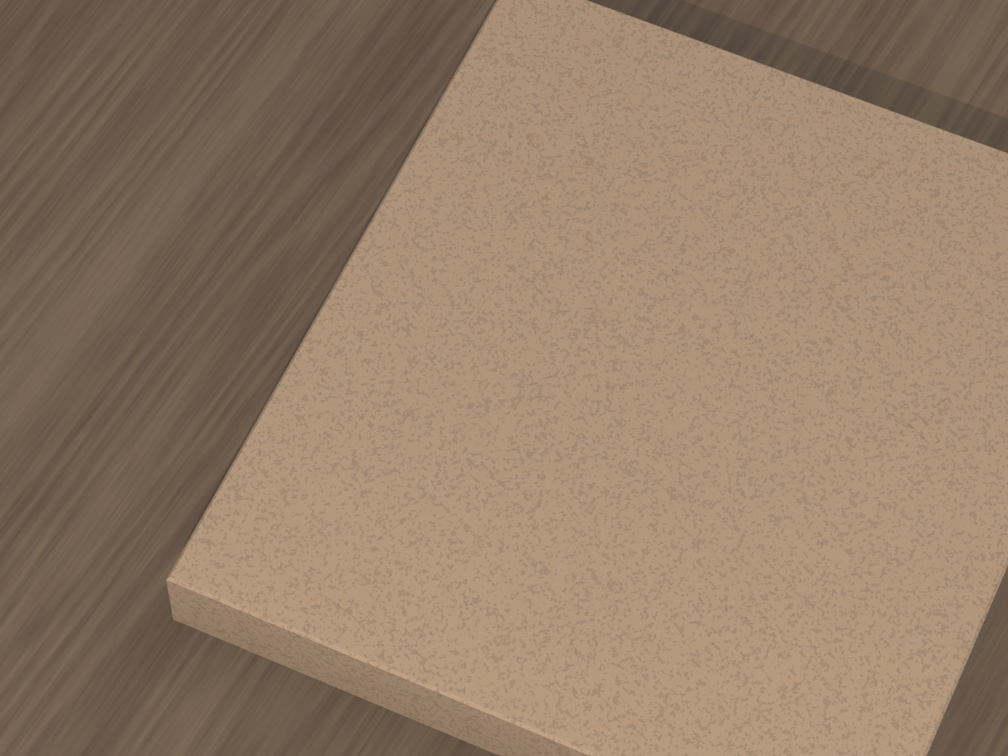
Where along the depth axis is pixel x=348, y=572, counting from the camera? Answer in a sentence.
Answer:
I'd estimate 83.9 cm.
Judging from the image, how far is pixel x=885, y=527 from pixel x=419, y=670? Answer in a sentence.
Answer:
It's about 12.2 cm.
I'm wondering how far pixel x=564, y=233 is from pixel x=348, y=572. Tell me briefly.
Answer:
Close to 11.4 cm.
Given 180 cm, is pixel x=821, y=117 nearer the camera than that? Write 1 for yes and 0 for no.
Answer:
1
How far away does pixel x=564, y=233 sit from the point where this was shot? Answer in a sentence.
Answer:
I'd say 89.1 cm.
